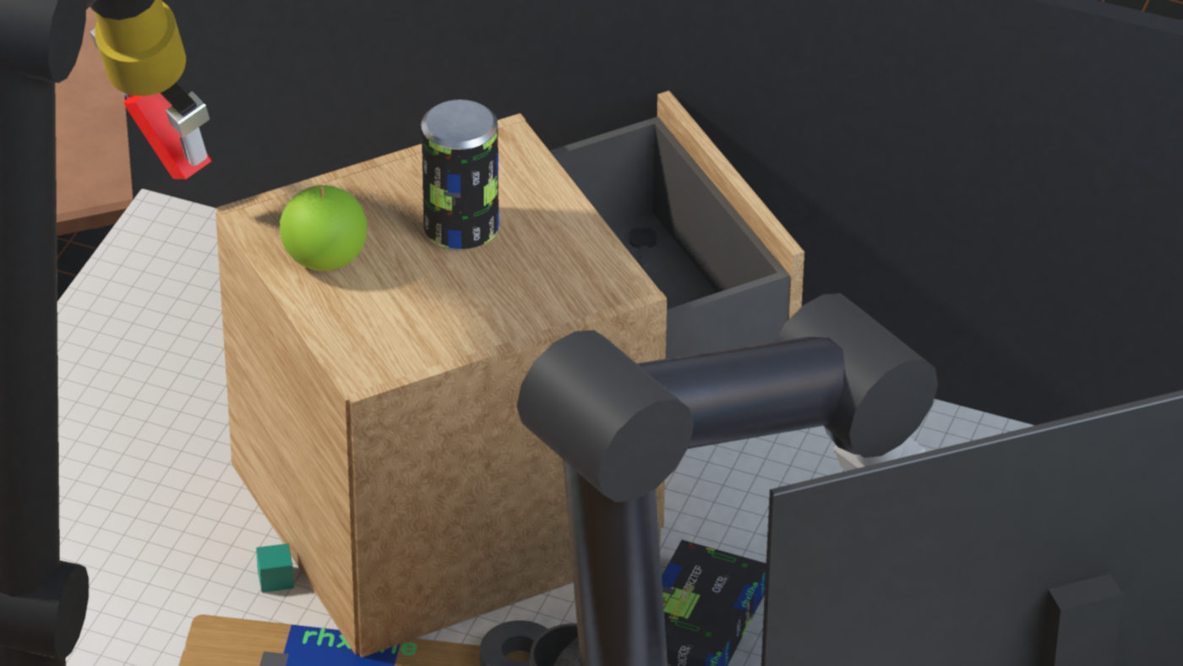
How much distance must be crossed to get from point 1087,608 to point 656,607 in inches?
13.89

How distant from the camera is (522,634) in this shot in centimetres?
382.9

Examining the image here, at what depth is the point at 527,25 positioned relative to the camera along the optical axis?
399.3 cm

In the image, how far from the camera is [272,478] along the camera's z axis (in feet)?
12.82

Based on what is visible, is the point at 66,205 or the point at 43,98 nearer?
the point at 43,98

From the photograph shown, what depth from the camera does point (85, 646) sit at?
3.84 m

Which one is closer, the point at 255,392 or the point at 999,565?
the point at 999,565

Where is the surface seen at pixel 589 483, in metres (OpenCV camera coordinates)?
(-0.002, 0.116, 3.333)

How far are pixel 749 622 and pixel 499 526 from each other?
0.24 meters

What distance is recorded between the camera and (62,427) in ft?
13.31

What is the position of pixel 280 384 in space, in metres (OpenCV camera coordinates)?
(-0.273, 0.046, 3.795)

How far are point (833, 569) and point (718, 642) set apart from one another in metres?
0.41

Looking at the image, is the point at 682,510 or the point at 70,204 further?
the point at 70,204

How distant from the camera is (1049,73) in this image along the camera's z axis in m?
3.80

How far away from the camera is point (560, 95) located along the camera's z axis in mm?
4032

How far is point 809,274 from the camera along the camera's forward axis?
4055 mm

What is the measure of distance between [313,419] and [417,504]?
117 mm
